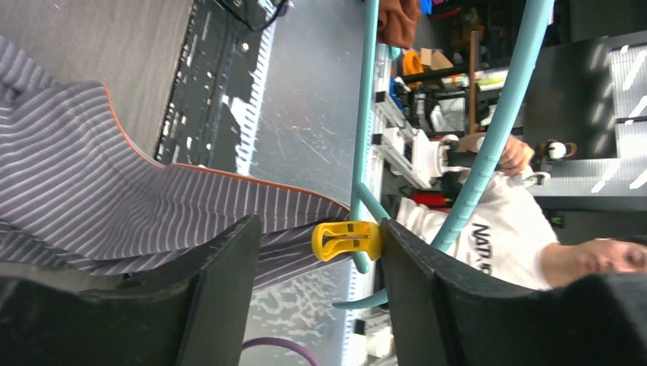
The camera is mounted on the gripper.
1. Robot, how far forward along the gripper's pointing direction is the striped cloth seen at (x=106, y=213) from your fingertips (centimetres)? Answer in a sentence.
Along where the gripper points, the separation between its tips and the striped cloth seen at (x=106, y=213) is 7 cm.
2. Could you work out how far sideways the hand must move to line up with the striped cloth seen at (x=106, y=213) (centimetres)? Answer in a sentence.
I need to move sideways to line up with the striped cloth seen at (x=106, y=213), and the move is 17 cm to the left.
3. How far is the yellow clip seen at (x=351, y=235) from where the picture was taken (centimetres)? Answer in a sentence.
In camera coordinates, the yellow clip seen at (x=351, y=235) has a depth of 14 cm.
